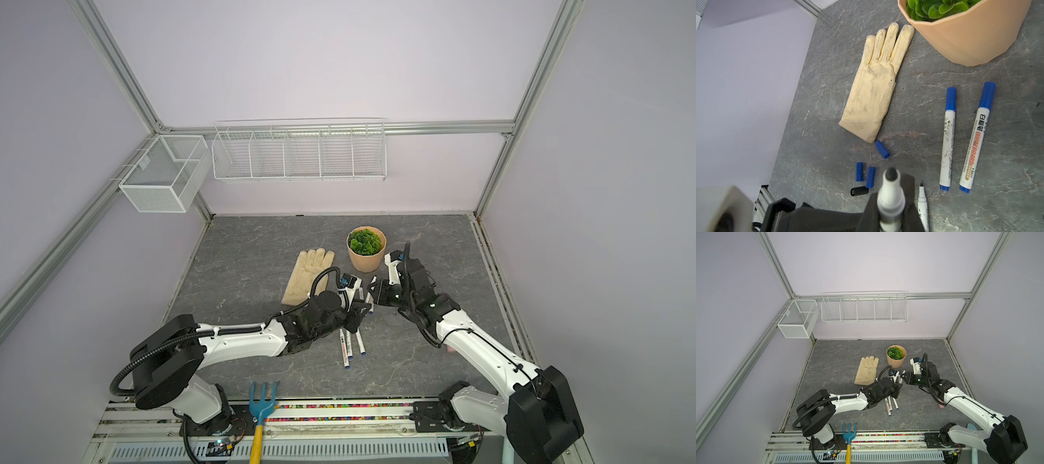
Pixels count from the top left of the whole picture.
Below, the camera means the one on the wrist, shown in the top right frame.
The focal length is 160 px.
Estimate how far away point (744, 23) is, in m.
0.557
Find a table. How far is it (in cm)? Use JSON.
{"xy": [1029, 170], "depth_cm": 17.7}
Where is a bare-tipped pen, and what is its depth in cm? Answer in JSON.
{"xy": [923, 207], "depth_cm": 22.6}
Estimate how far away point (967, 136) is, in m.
0.224
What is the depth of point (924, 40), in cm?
30.7
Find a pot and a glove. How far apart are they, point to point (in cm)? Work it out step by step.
Pot: at (967, 37), depth ~ 16.4 cm
Glove: at (873, 89), depth ~ 34.9 cm
Gap across the image ~ 11.7 cm
Depth gap = 34.9 - 16.4 = 18.5 cm
Straight-line distance = sqrt(gap across the image**2 + depth gap**2) = sqrt(11.7**2 + 18.5**2) = 21.9 cm
